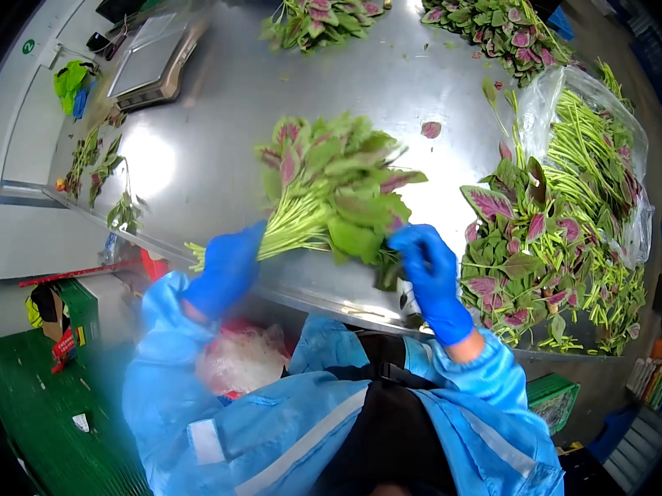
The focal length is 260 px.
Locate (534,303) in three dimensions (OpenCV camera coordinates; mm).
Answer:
(486, 136, 455)

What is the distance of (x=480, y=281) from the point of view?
46.0 cm

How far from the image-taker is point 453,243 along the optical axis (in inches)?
19.79

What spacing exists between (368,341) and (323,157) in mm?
322

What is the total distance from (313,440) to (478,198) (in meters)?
0.52

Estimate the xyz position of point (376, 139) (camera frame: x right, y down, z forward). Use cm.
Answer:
(7.7, -18.4, 40.2)

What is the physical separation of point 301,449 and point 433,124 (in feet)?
2.01

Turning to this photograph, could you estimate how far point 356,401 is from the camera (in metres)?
0.24

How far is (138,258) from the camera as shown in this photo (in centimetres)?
121.3

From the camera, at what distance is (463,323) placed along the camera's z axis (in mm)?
293

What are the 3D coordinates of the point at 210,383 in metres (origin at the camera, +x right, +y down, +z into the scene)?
(-0.579, 0.660, 1.006)

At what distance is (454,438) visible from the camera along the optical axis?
182mm

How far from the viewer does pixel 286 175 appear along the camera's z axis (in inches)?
16.11

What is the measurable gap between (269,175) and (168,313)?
1.154 feet

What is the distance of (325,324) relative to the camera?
0.56 meters

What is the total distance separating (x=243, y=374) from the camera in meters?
0.99

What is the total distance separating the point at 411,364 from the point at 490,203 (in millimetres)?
368
